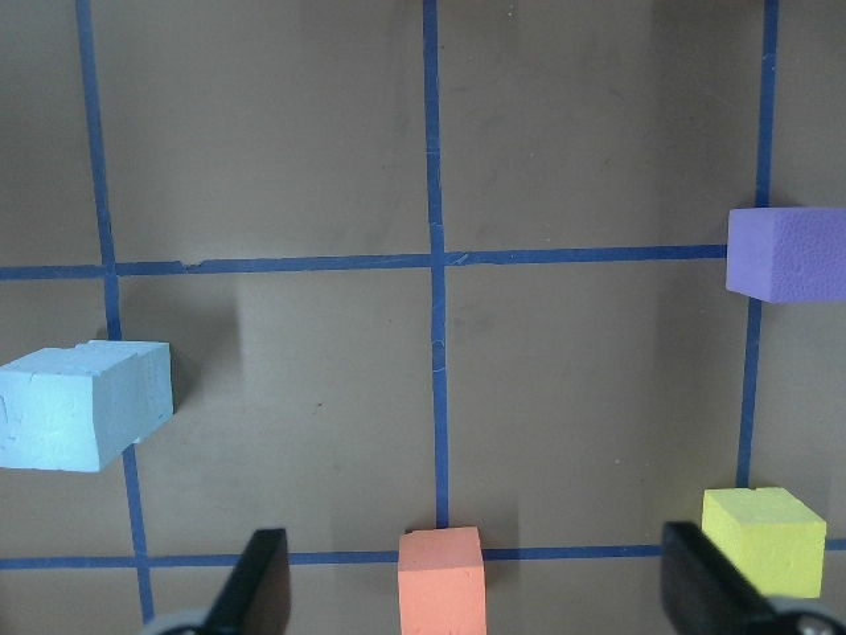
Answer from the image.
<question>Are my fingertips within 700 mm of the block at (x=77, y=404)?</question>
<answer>yes</answer>
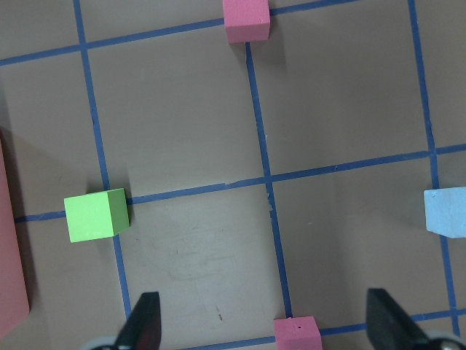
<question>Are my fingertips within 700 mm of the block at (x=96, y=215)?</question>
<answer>yes</answer>
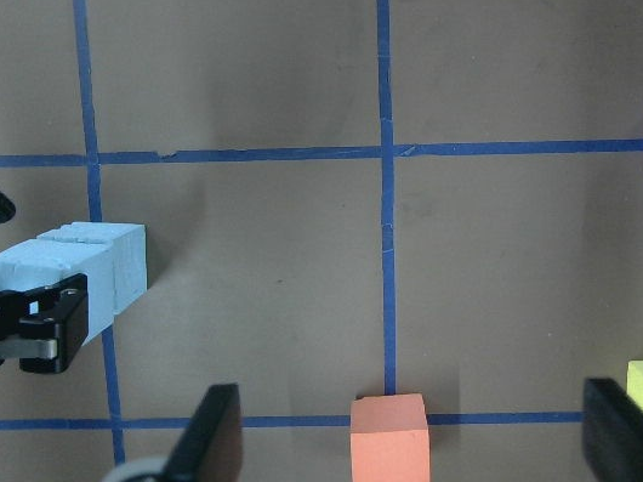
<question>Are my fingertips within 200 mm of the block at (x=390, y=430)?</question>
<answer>no</answer>
